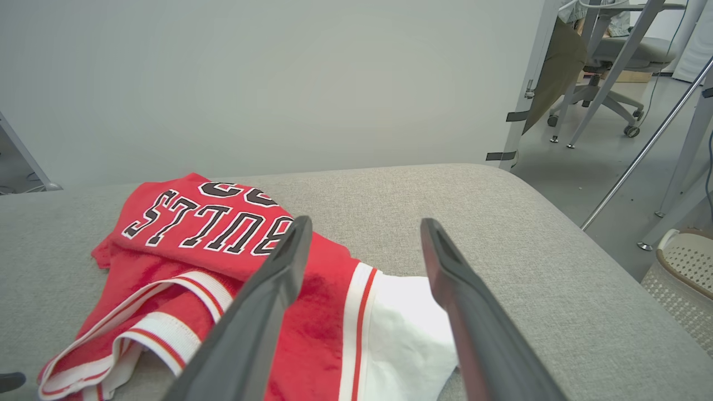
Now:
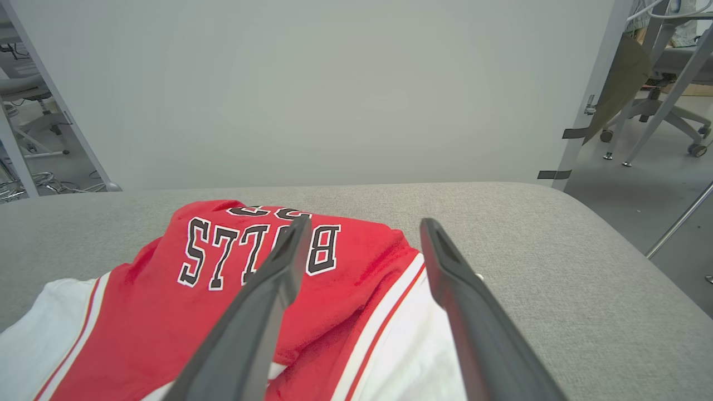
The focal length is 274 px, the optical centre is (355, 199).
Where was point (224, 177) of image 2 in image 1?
[177, 171]
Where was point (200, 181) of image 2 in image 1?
[152, 177]
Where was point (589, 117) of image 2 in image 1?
[529, 101]
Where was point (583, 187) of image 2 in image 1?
[530, 169]
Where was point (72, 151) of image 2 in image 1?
[5, 152]
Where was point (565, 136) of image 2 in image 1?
[508, 119]
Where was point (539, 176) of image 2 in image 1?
[487, 158]
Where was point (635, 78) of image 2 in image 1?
[573, 66]
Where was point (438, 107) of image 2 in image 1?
[391, 93]
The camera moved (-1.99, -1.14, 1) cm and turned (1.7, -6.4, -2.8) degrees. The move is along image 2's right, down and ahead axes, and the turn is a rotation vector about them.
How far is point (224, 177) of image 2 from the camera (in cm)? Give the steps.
In image 1: (177, 171)
Lens distortion: small
Corrected for the turn = (177, 171) rotated by (-1.7, 6.4, 2.8) degrees = (219, 173)
Shift in x = 219 - 224 = -5 px, too small to triangulate
Depth: about 71.4 cm
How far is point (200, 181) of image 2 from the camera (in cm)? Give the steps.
In image 1: (152, 177)
Lens distortion: small
Corrected for the turn = (152, 177) rotated by (-1.7, 6.4, 2.8) degrees = (197, 178)
Shift in x = 197 - 200 = -3 px, too small to triangulate
Depth: about 73.1 cm
